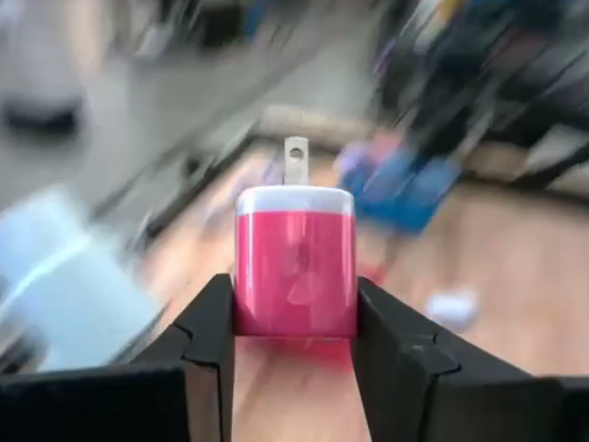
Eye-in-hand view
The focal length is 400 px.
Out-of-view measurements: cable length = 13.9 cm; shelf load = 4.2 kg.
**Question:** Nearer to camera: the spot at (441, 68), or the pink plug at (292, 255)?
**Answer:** The pink plug at (292, 255)

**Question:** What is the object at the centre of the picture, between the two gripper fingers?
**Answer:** It is a small plug-in power adapter.

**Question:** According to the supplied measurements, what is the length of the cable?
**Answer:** The cable is 13.9 cm long.

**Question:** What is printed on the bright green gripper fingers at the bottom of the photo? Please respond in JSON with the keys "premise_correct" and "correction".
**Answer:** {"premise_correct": false, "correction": "The gripper fingers at the bottom of the photo are black, not bright green."}

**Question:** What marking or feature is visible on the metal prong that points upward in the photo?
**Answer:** The metal prong has a round hole in it.

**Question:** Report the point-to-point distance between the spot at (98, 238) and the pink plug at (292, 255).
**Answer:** 32.5cm

